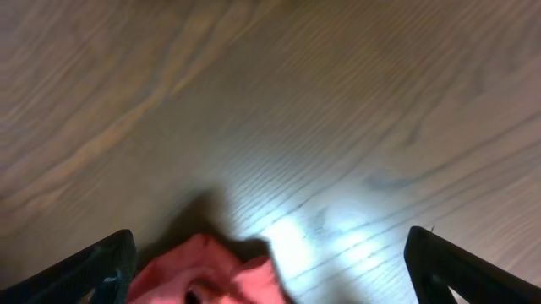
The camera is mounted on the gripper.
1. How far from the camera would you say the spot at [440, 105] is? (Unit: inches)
10.1
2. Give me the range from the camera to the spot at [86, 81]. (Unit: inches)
10.1
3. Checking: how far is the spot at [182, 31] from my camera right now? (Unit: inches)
9.6
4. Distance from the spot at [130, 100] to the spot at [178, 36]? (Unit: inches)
3.0
